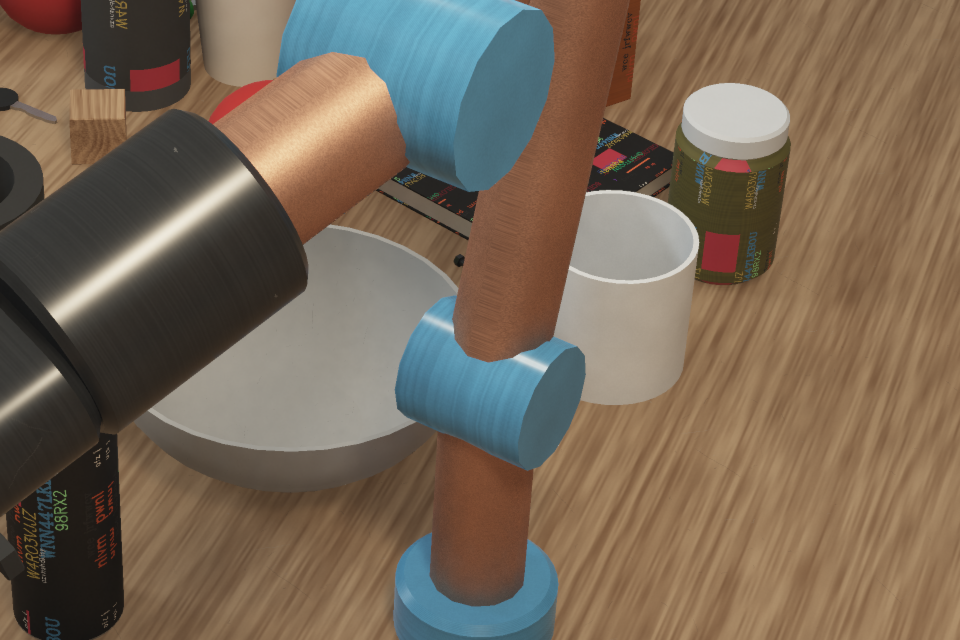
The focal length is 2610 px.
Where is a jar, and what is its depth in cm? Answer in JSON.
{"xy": [731, 178], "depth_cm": 145.3}
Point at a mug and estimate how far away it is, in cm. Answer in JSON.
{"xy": [629, 314], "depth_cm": 137.7}
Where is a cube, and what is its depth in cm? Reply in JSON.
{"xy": [96, 123], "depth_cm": 155.1}
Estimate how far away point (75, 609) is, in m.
1.23
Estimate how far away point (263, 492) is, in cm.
134.3
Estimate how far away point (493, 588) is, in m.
1.23
